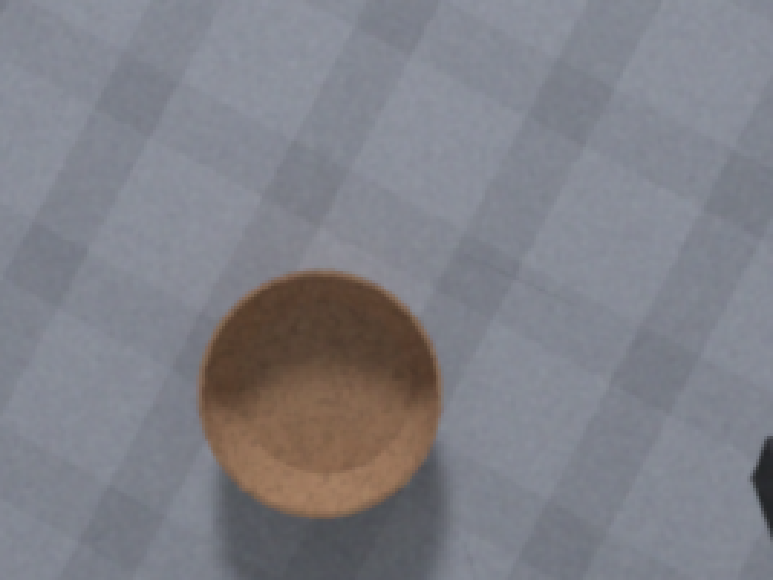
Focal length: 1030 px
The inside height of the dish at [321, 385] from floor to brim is 11 mm.
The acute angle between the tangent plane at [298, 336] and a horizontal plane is 0°.
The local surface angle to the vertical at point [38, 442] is 90°.
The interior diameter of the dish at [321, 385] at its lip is 48 mm.
